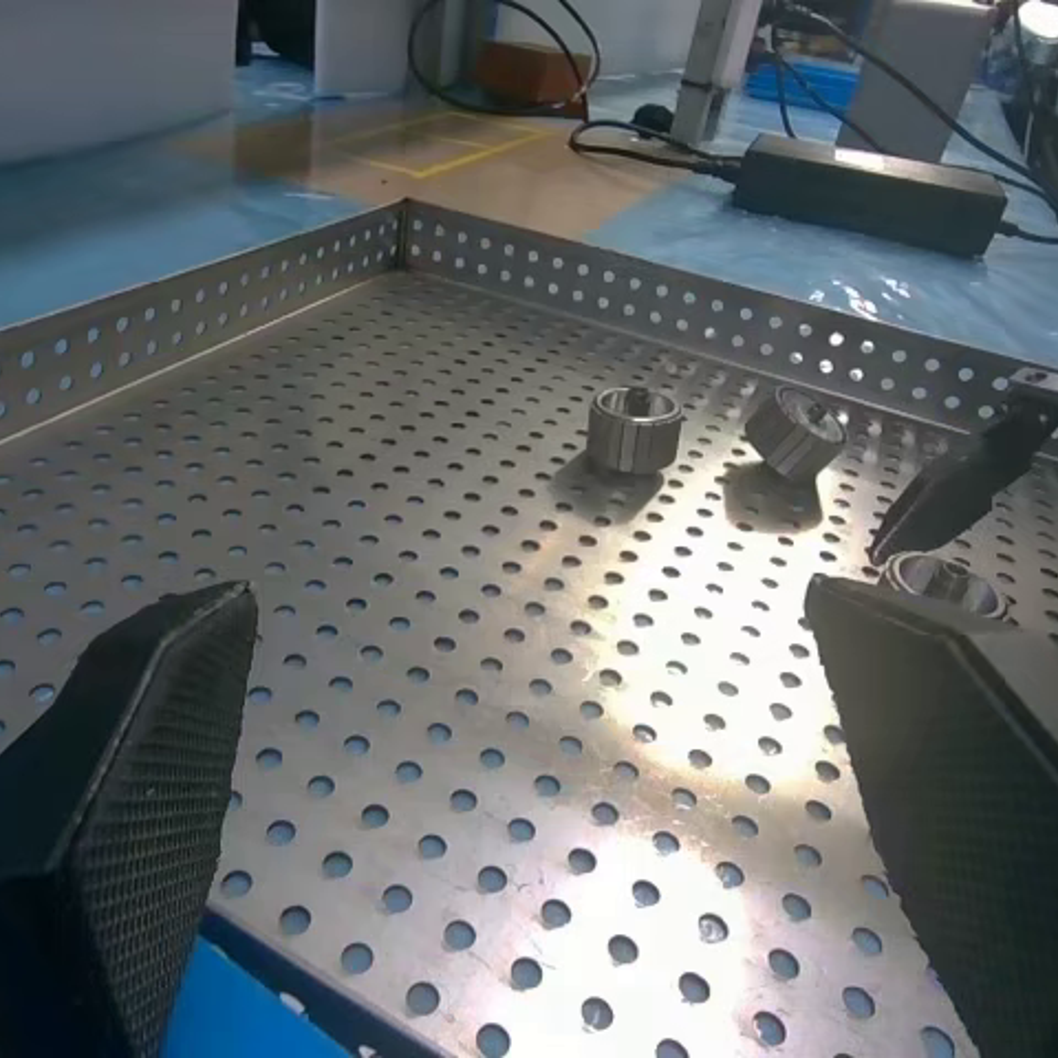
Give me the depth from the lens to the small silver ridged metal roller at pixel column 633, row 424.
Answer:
about 31.9cm
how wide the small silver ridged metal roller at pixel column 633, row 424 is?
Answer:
about 3.4cm
